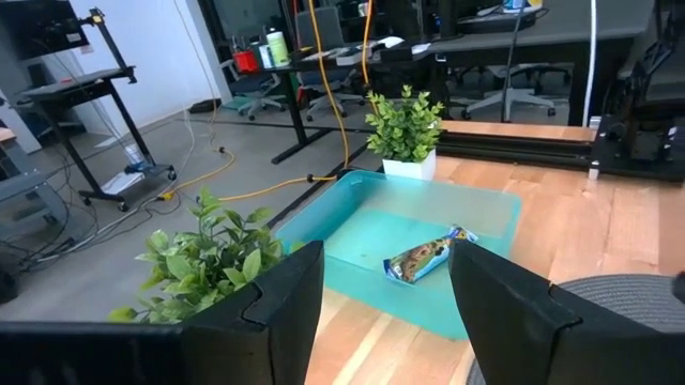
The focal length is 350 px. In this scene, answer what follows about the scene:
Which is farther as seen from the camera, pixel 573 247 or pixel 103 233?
pixel 103 233

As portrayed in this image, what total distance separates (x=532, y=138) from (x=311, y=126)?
3.155m

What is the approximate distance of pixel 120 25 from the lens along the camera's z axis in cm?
399.8

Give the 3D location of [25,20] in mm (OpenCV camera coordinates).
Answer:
(-2121, -1159, 2278)

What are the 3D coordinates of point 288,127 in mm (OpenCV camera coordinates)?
(-637, -758, 3853)

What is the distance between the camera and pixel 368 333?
373mm

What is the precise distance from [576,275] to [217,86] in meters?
5.311

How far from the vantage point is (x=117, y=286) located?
77.13 inches

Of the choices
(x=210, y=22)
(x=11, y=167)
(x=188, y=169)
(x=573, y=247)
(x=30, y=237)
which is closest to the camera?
(x=573, y=247)

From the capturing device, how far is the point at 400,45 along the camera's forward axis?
218.4 cm

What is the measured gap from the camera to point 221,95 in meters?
5.046

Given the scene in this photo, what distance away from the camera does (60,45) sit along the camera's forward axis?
2.480 meters

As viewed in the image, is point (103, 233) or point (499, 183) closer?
point (499, 183)

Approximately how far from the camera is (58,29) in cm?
244.2

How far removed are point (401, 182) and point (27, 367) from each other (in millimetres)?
494

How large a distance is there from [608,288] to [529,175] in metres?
0.251

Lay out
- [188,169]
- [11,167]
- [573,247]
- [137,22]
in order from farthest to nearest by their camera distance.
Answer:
1. [137,22]
2. [188,169]
3. [11,167]
4. [573,247]

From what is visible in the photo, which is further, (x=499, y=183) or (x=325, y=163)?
(x=325, y=163)

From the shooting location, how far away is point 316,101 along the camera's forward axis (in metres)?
4.163

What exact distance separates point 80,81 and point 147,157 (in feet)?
2.750

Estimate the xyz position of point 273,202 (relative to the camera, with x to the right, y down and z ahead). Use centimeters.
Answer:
(-51.2, 4.8, 245.7)

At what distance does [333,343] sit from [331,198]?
0.222 metres

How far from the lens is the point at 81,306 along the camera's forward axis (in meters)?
1.868
